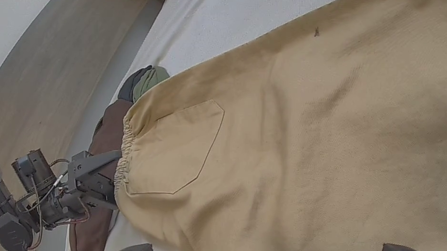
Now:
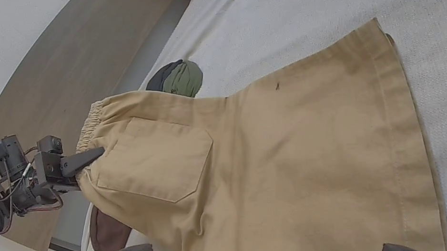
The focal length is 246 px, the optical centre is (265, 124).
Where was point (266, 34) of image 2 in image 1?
[228, 36]
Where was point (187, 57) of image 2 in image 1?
[157, 61]
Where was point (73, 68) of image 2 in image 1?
[47, 79]
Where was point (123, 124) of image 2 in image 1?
moved
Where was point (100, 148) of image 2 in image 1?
moved
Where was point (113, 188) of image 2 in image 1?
moved
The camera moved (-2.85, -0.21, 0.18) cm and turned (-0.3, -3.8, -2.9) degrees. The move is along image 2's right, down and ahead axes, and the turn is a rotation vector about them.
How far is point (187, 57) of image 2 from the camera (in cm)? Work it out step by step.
Same point in image 1: (157, 61)
Lens distortion: too large to triangulate
Depth by eye ≈ 65.6 cm
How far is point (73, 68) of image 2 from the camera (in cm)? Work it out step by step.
Same point in image 1: (47, 79)
Lens distortion: too large to triangulate
Depth by eye ≈ 81.7 cm
